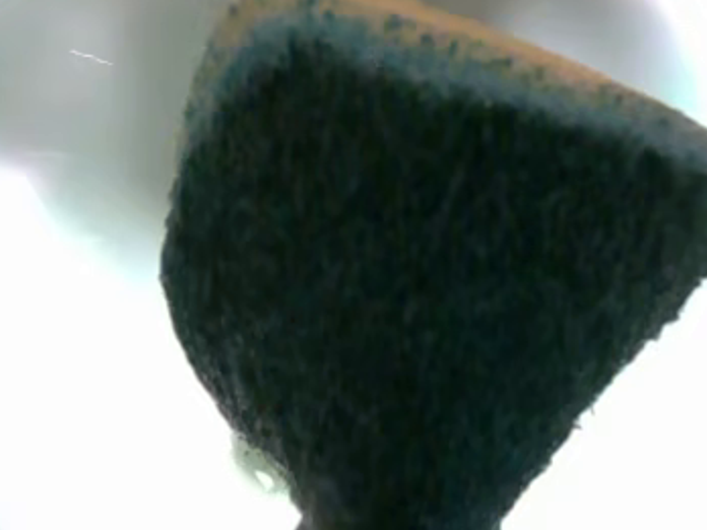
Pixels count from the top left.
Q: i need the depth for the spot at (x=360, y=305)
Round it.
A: approx. 0.06 m
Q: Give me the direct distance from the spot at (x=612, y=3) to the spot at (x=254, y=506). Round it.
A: approx. 0.11 m
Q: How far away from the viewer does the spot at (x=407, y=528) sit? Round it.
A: approx. 0.06 m
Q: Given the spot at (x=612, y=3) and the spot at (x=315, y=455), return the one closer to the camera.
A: the spot at (x=315, y=455)
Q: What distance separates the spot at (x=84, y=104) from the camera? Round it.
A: approx. 0.11 m
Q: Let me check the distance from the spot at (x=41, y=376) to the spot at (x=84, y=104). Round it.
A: approx. 0.05 m
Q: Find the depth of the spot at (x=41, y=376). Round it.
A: approx. 0.12 m
